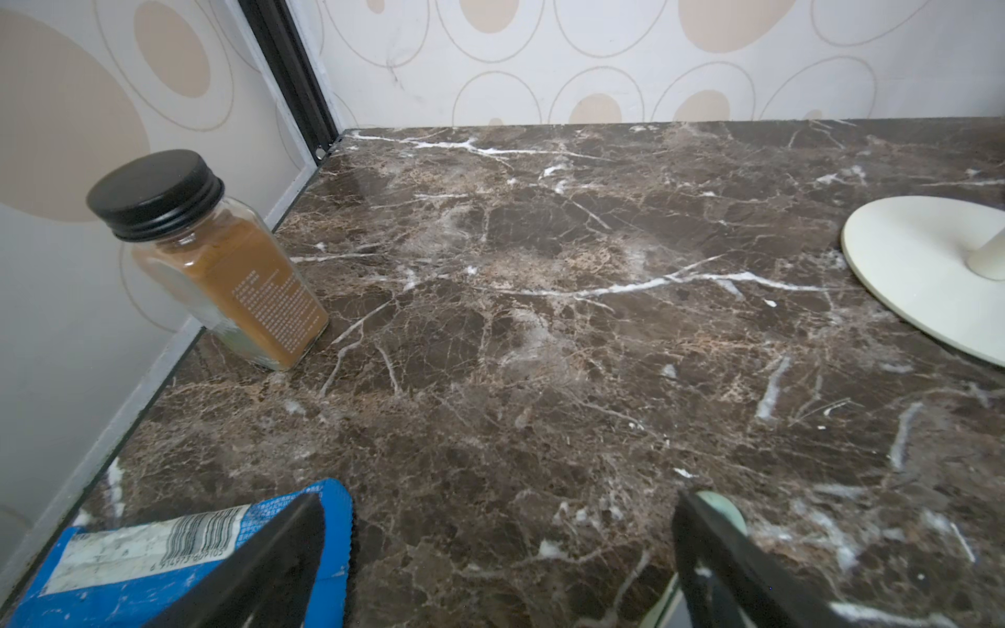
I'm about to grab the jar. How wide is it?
About 2.0 in across.
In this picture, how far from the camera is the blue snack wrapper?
Somewhere near 5.6 in.
